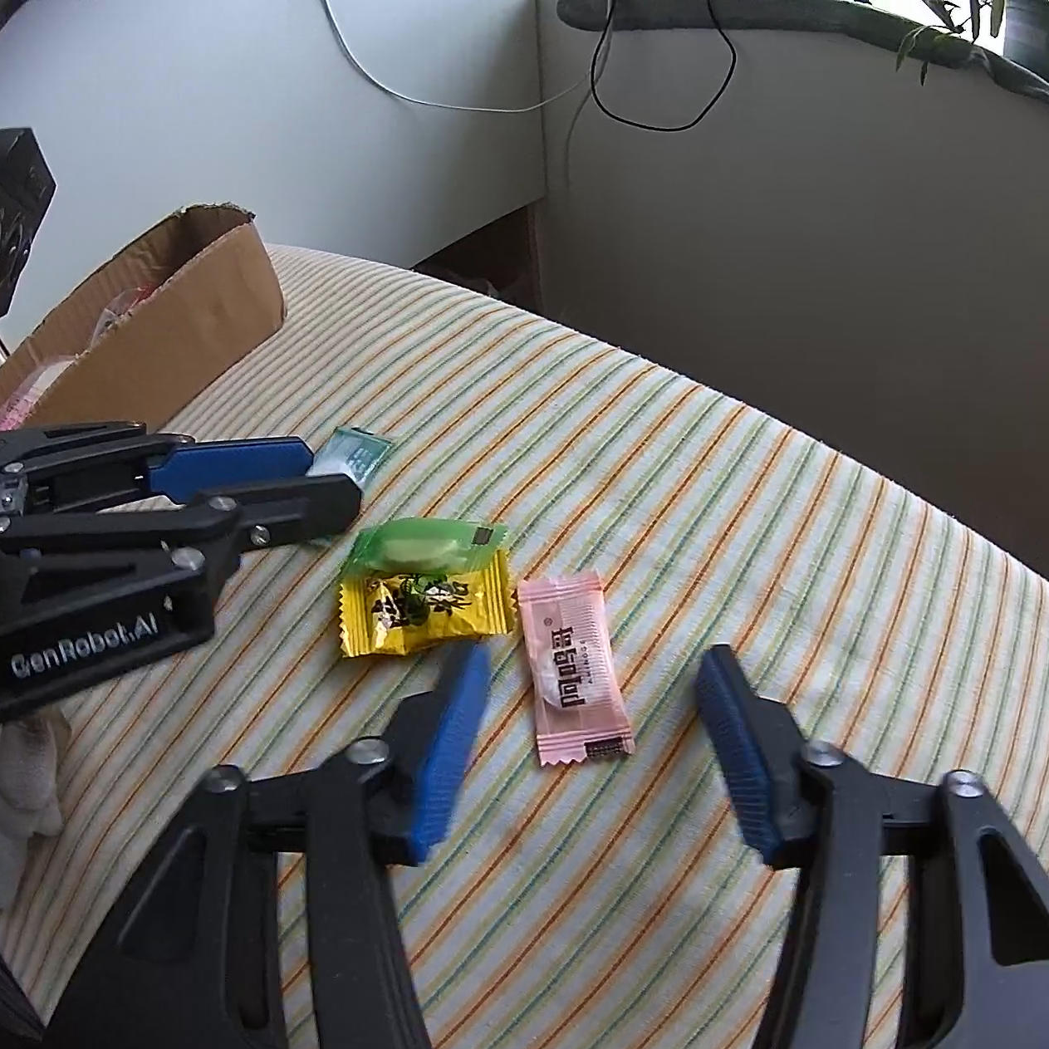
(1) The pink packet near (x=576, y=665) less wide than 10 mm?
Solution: No.
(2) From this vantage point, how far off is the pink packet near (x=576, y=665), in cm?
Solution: 12.0 cm.
